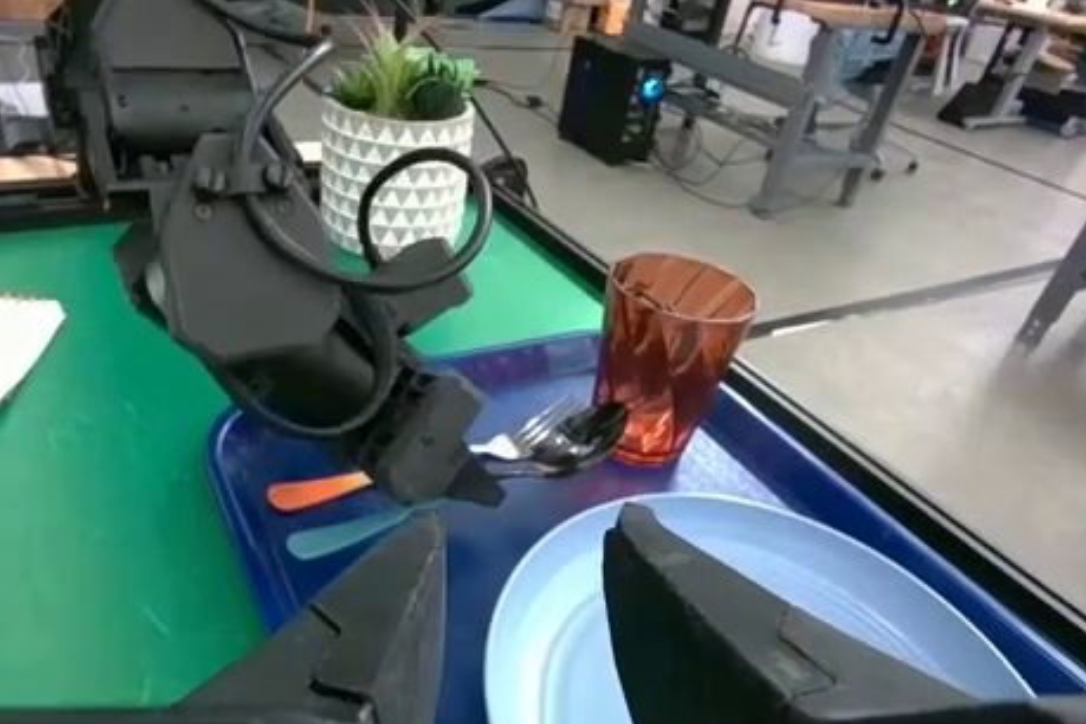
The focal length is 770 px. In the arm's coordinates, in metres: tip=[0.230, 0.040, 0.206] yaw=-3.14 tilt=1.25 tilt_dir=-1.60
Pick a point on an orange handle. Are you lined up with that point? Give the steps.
Orange handle: at (292, 495)
Spot straight below the gripper: below the picture
Offset right in the picture ≈ -0.087 m
Offset up in the picture ≈ 0.235 m
Picture right, in the arm's axes = (cos(yaw), sin(yaw)) = (cos(-3.14), sin(-3.14)) = (-1.000, -0.002)
Picture up, in the arm's axes = (-sin(yaw), cos(yaw)) = (0.002, -1.000)
Move = offset right × picture right + offset up × picture up = -0.087 × (-1.000, -0.002) + 0.235 × (0.002, -1.000) = (0.087, -0.235) m
New position = tip + move = (0.230, 0.040) + (0.087, -0.235) = (0.317, -0.195) m
Length of the move = √(0.087² + (-0.235)²) = 0.251 m
Lined up (within 0.02 m)? 0.251 ≥ 0.02, so no
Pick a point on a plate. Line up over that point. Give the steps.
Plate: at (559, 720)
Spot straight below the gripper: below the picture
Offset right in the picture ≈ 0.053 m
Offset up in the picture ≈ 0.108 m
Picture right, in the arm's axes = (cos(yaw), sin(yaw)) = (cos(-3.14), sin(-3.14)) = (-1.000, -0.002)
Picture up, in the arm's axes = (-sin(yaw), cos(yaw)) = (0.002, -1.000)
Move = offset right × picture right + offset up × picture up = 0.053 × (-1.000, -0.002) + 0.108 × (0.002, -1.000) = (-0.053, -0.108) m
New position = tip + move = (0.230, 0.040) + (-0.053, -0.108) = (0.177, -0.068) m
Length of the move = √((-0.053)² + (-0.108)²) = 0.120 m
Already lined up (within 0.02 m)? 0.120 ≥ 0.02, so no
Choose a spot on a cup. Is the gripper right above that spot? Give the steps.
Cup: at (644, 353)
Spot straight below the gripper: below the picture
Offset right in the picture ≈ 0.108 m
Offset up in the picture ≈ 0.302 m
Picture right, in the arm's axes = (cos(yaw), sin(yaw)) = (cos(-3.14), sin(-3.14)) = (-1.000, -0.002)
Picture up, in the arm's axes = (-sin(yaw), cos(yaw)) = (0.002, -1.000)
Move = offset right × picture right + offset up × picture up = 0.108 × (-1.000, -0.002) + 0.302 × (0.002, -1.000) = (-0.107, -0.302) m
New position = tip + move = (0.230, 0.040) + (-0.107, -0.302) = (0.123, -0.262) m
Length of the move = √((-0.107)² + (-0.302)²) = 0.320 m
Lined up (within 0.02 m)? 0.320 ≥ 0.02, so no
